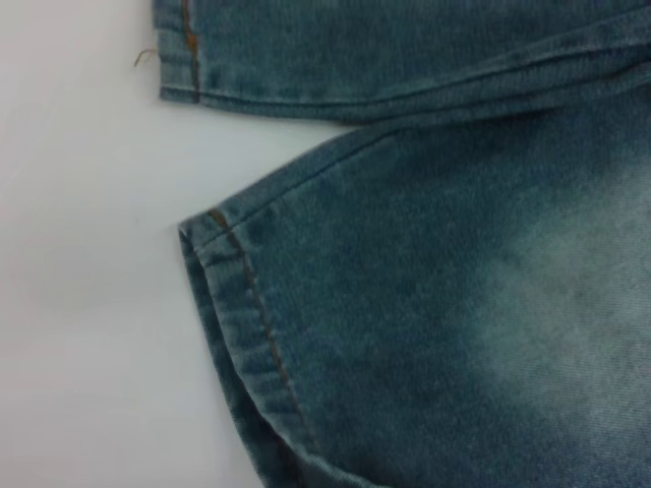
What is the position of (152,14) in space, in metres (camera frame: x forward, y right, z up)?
(0.258, -0.069, 0.096)

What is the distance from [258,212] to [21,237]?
9.9 cm

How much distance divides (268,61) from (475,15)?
8.1 centimetres

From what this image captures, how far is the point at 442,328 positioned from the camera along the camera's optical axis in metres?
0.234

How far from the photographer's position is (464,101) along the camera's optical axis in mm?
230

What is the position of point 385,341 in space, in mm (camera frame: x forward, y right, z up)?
(236, 25, -36)

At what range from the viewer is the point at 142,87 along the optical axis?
256mm

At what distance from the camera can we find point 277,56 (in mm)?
245

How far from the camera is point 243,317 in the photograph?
0.244m

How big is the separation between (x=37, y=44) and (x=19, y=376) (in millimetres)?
138

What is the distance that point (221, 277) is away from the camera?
0.244m

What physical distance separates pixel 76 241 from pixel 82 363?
4.9 cm

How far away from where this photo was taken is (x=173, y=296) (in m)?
0.248

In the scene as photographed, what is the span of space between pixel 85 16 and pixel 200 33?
0.054 metres

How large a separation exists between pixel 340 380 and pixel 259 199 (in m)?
0.078

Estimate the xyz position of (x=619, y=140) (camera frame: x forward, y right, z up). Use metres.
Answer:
(0.233, 0.112, 0.040)

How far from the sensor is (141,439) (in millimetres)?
244

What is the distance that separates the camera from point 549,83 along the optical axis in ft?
0.724
